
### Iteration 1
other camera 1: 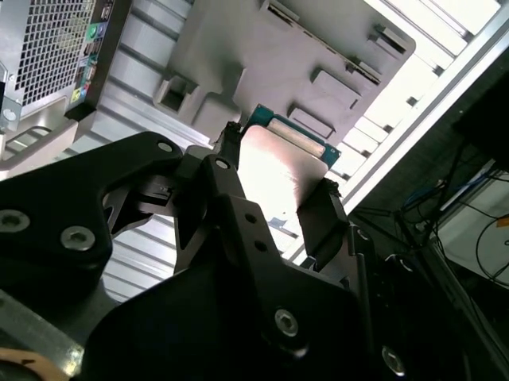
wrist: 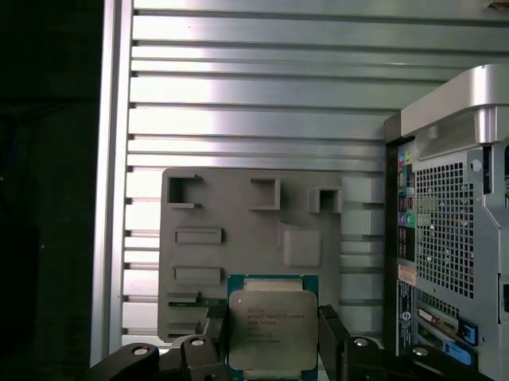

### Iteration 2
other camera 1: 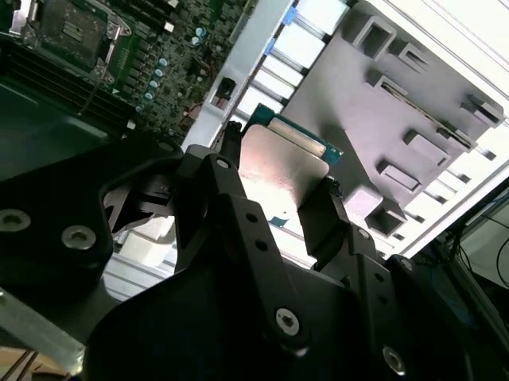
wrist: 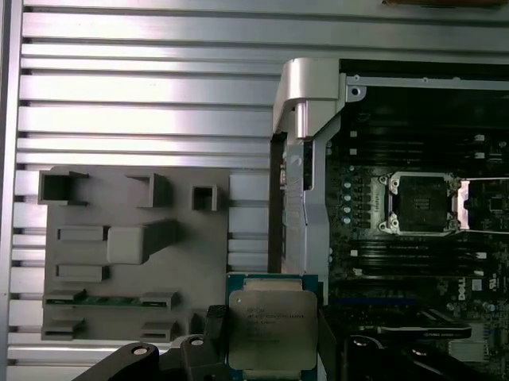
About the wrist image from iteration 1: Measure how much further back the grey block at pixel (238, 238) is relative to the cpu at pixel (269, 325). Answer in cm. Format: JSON {"answer_cm": 23.2}
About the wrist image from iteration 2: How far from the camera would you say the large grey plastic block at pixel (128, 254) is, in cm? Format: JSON {"answer_cm": 24.1}
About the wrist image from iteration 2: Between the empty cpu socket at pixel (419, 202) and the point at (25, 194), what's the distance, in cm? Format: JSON {"answer_cm": 47.8}
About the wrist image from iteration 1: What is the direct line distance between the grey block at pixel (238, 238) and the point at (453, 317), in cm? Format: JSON {"answer_cm": 22.9}
